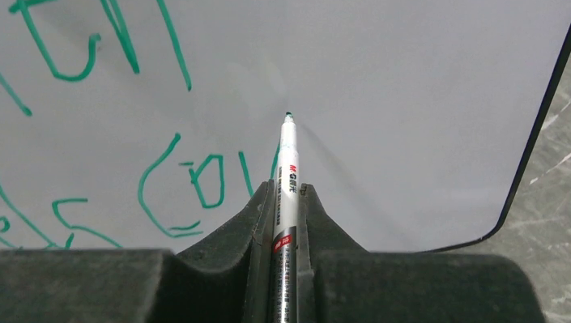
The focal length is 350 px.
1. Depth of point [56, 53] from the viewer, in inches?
around 6.5in
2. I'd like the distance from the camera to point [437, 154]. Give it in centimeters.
around 21.0cm
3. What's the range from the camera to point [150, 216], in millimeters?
around 237mm
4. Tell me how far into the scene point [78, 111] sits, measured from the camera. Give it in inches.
around 7.3in
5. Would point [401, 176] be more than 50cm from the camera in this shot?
no
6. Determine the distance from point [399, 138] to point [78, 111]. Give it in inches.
around 6.9in
